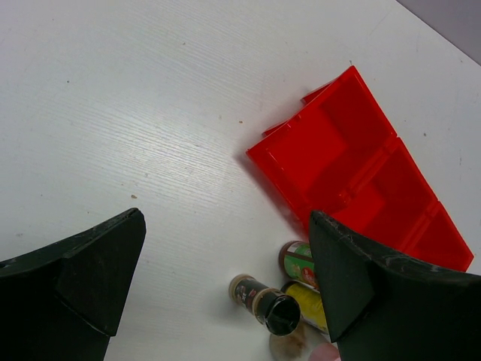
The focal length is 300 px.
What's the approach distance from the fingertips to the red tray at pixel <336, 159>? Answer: About 23.5 cm.
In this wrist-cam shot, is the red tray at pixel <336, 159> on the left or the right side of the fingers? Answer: Right.
